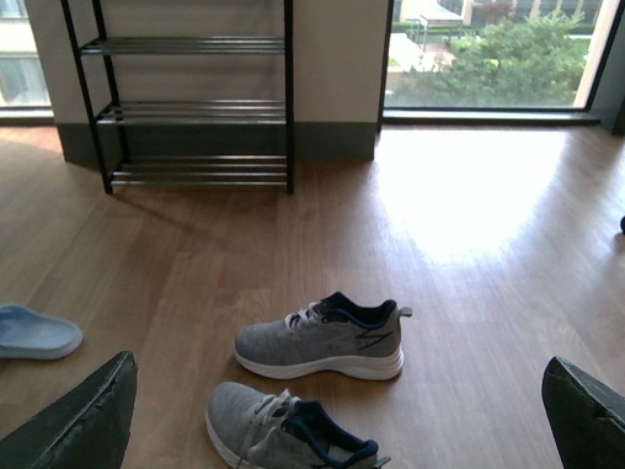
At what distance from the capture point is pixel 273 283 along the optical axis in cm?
99.0

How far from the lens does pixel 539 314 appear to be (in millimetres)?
918

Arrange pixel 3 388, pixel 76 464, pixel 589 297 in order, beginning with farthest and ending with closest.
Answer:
pixel 589 297, pixel 3 388, pixel 76 464

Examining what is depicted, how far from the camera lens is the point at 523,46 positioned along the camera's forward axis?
1.79m

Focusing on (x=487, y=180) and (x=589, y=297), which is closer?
(x=589, y=297)

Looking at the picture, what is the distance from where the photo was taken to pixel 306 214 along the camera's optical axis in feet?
4.17

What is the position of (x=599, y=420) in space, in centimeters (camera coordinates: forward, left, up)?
(8.1, -4.8, -3.1)

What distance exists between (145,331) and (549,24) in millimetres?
1711

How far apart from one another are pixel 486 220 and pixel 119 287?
2.910 feet

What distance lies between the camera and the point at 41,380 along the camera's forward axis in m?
0.75

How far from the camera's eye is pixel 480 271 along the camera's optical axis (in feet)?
3.43

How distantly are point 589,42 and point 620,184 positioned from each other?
634 millimetres

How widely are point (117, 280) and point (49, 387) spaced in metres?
0.29

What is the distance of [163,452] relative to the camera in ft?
2.13

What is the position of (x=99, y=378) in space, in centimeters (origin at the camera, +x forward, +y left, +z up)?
(8.5, 3.8, -2.6)

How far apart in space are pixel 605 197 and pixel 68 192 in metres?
1.51

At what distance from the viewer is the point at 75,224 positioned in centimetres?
120.6

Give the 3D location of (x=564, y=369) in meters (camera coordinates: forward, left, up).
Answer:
(0.093, -0.048, -0.026)

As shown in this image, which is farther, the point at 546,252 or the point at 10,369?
the point at 546,252

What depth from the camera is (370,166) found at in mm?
1570

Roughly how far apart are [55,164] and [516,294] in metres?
1.41

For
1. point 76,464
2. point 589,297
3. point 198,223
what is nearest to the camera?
point 76,464

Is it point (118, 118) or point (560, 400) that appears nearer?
point (560, 400)
